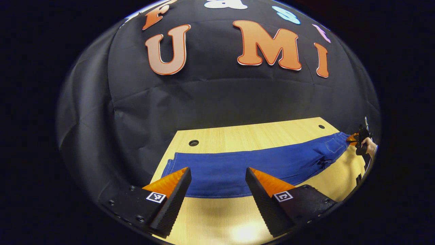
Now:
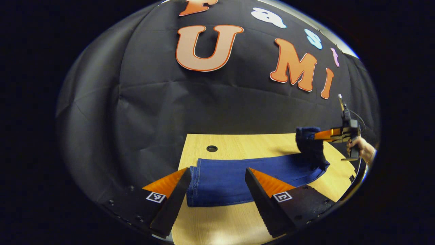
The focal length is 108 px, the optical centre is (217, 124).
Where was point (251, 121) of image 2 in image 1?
[234, 112]
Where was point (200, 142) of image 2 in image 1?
[185, 137]
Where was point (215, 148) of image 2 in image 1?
[197, 142]
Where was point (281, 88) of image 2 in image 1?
[258, 72]
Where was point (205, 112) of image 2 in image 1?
[185, 109]
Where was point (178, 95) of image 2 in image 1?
[160, 98]
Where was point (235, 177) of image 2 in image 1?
[203, 170]
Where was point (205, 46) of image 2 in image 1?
[166, 51]
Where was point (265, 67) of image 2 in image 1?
[230, 53]
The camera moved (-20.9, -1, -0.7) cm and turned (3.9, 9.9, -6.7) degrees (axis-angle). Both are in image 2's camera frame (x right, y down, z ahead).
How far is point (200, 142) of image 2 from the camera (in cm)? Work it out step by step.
Match in image 1: (185, 137)
Lens distortion: small
Without the rotation = (185, 137) rotated by (-3.9, -9.9, 6.7) degrees = (161, 140)
Shift in x = 161 - 200 = -39 px
Pixels from centre = 161 - 217 = -56 px
Depth = (focal length · move right - pixels from centre · move ahead) / shift = (108 · (-20.9) - (-56) · (-0.7)) / (-39) = (-2257.2 - 39.2) / (-39) = -2296.4 / (-39) = 58.9 cm
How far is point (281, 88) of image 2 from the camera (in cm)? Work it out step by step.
Match in image 1: (258, 72)
Lens distortion: too large to triangulate
Depth by eye ≈ 50.3 cm
